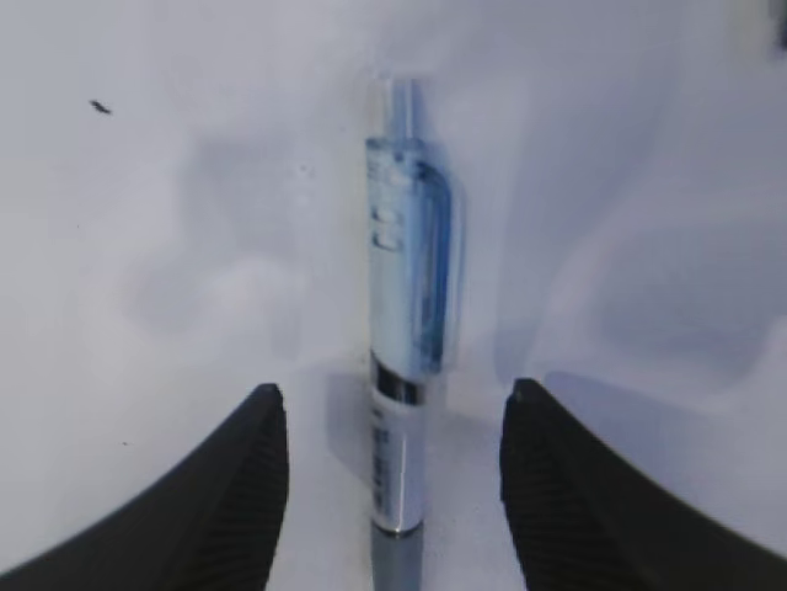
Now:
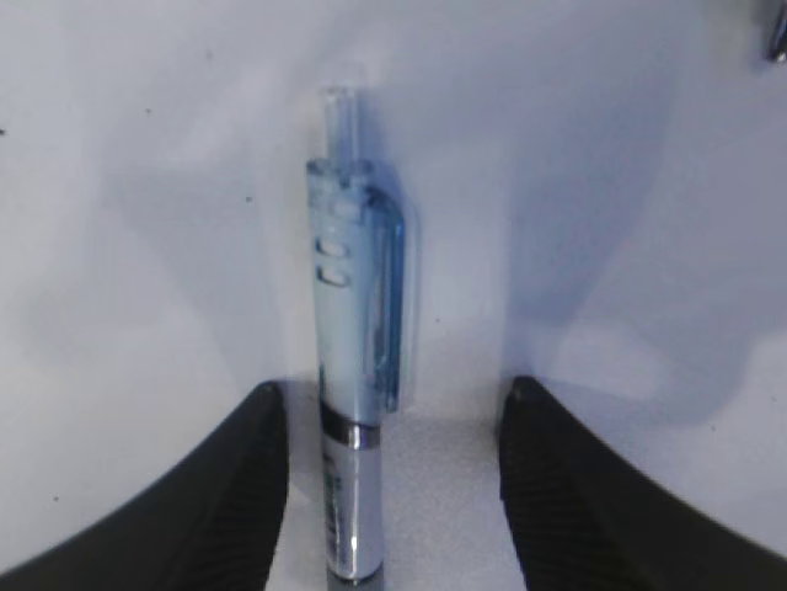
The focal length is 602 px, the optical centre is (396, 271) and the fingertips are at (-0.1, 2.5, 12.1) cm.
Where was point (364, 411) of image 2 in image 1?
[410, 369]
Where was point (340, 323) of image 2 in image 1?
[392, 286]
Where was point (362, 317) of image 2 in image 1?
[411, 280]
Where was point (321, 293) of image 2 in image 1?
[376, 258]
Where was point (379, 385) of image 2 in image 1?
[425, 349]
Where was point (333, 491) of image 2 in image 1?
[381, 445]
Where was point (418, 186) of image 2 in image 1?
[464, 165]
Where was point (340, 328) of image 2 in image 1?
[391, 290]
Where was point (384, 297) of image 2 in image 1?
[431, 266]
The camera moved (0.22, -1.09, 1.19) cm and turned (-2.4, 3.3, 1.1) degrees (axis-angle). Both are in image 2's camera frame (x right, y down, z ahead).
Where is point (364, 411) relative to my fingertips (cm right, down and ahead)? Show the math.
Same point in image 1: (410, 369)
Lens distortion: small
With the camera's turn undone = (410, 369) rotated by (2.4, -3.3, -1.1) degrees = (377, 343)
Shift in y = 343 − 411 = -68 px
Pixels from centre = 343 − 271 = 72 px
Depth = (focal length × move down − pixels from centre × move ahead) ÷ shift = (602 × (-1.09) − 72 × 1.19) ÷ (-68) = (-656.18 − 85.68) ÷ (-68) = -741.86 ÷ (-68) = 10.9 cm
Right of the camera = (x − centre x) × depth ÷ focal length = (364 − 396) × 10.9 ÷ 602 = -0.6 cm
Down from the camera = (y − centre y) × depth ÷ focal length = (411 − 271) × 10.9 ÷ 602 = 2.5 cm
Offset = (right, down, depth) − fingertips = (-0.6, 2.5, 10.9) − (-0.1, 2.5, 12.1) = (-0.5, 0.0, -1.2) cm
Is that point where the fingertips would close? yes
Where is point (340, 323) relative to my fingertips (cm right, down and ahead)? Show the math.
Same point in image 1: (392, 286)
Lens distortion: small
With the camera's turn undone = (392, 286) rotated by (2.4, -3.3, -1.1) degrees = (357, 261)
Shift in y = 261 − 323 = -62 px
Pixels from centre = 261 − 271 = -10 px
Depth = (focal length × move down − pixels from centre × move ahead) ÷ shift = (602 × (-1.09) − (-10) × 1.19) ÷ (-62) = (-656.18 − (-11.9)) ÷ (-62) = -644.28 ÷ (-62) = 10.4 cm
Right of the camera = (x − centre x) × depth ÷ focal length = (340 − 396) × 10.4 ÷ 602 = -1.0 cm
Down from the camera = (y − centre y) × depth ÷ focal length = (323 − 271) × 10.4 ÷ 602 = 0.9 cm
Offset = (right, down, depth) − fingertips = (-1.0, 0.9, 10.4) − (-0.1, 2.5, 12.1) = (-0.9, -1.6, -1.7) cm
Is that point where the fingertips would close? no
